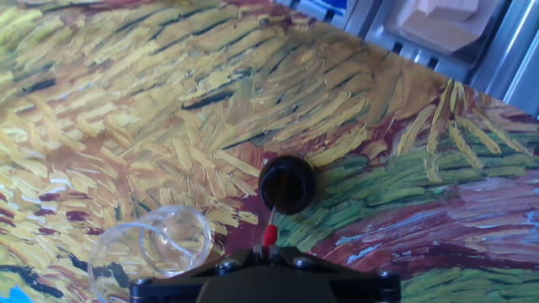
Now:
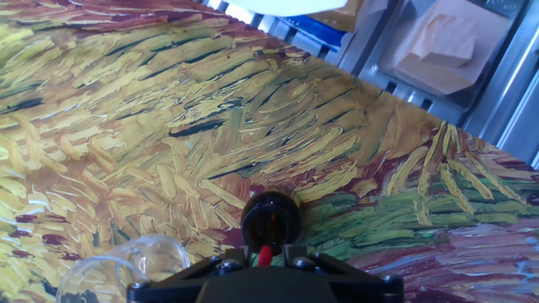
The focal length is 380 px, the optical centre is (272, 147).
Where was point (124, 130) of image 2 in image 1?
[138, 106]
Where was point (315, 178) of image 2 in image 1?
[326, 143]
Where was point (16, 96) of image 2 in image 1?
[30, 78]
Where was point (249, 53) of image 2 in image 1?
[256, 21]
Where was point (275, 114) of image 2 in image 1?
[284, 82]
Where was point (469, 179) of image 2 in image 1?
[477, 135]
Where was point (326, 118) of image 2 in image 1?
[334, 82]
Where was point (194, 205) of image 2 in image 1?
[211, 175]
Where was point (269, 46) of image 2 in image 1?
[275, 13]
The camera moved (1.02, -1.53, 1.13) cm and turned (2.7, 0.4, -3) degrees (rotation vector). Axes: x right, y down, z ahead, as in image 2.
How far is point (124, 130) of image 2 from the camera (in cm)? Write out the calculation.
Match in image 1: (138, 106)
Lens distortion: small
Corrected for the turn = (138, 106) rotated by (-2.7, -0.4, 3) degrees = (137, 117)
Disparity in x = 137 - 124 = 13 px
Pixels from centre = 137 - 272 = -135 px
Depth = (focal length * move right - pixels from centre * move ahead) / disparity = (380 * 1.02 - (-135) * 1.13) / 13 = (387.6 - (-152.55)) / 13 = 540.15 / 13 = 41.5 cm
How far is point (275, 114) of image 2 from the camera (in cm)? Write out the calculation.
Match in image 1: (284, 82)
Lens distortion: small
Corrected for the turn = (284, 82) rotated by (-2.7, -0.4, 3) degrees = (284, 101)
Disparity in y = 101 - 114 = -13 px
Pixels from centre = 101 - 147 = -46 px
Depth = (focal length * move down - pixels from centre * move ahead) / disparity = (380 * (-1.53) - (-46) * 1.13) / (-13) = (-581.4 - (-51.98)) / (-13) = -529.42 / (-13) = 40.7 cm
